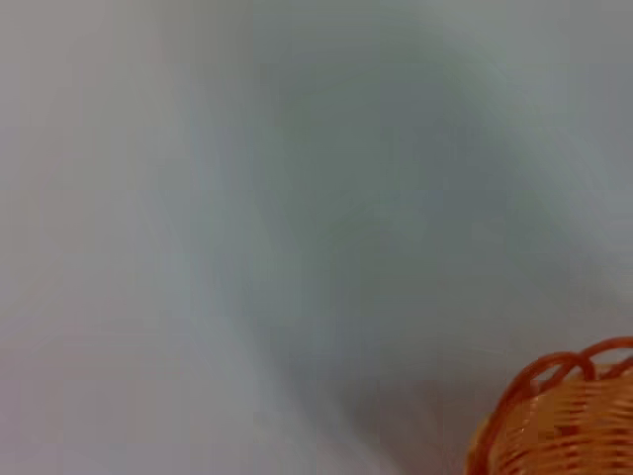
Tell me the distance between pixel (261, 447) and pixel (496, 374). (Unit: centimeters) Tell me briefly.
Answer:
Straight line: 10.9 cm.
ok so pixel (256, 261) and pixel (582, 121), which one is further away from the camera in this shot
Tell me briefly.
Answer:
It's pixel (582, 121).
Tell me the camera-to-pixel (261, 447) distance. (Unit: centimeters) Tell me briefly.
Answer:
Pixel (261, 447) sits about 24.3 cm away.
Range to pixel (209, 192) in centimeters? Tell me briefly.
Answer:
I'd say 26.9 cm.
